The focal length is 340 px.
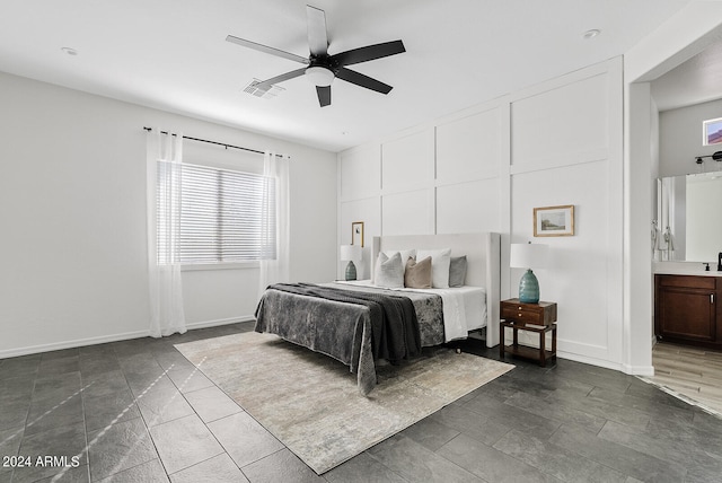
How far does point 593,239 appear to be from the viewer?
11.5 feet

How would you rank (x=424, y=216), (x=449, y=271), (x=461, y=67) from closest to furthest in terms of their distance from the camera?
(x=461, y=67), (x=449, y=271), (x=424, y=216)

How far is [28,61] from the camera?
3486 millimetres

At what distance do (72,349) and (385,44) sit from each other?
15.3ft

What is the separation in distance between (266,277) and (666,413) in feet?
16.3

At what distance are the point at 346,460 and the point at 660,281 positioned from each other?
4.54 meters

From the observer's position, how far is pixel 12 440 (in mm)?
2082

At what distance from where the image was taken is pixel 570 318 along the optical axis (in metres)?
3.66

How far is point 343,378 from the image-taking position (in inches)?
122

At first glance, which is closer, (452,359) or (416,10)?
(416,10)

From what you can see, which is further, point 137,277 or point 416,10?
point 137,277

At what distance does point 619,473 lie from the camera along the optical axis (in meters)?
1.79

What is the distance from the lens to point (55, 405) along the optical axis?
2.54m

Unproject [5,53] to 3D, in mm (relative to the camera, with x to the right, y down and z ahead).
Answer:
(-3470, -1831, 3340)

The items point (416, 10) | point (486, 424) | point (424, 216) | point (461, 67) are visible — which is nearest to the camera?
point (486, 424)

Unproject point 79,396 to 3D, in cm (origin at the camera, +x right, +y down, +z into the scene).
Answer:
(-222, 122, 270)

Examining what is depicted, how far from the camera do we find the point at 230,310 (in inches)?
212

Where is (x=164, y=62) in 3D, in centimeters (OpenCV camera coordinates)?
(-200, -182, 348)

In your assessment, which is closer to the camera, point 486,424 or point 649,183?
point 486,424

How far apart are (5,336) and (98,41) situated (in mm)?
3223

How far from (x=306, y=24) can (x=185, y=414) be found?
3184mm

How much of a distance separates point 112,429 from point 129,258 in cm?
283

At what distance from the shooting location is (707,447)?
202 cm
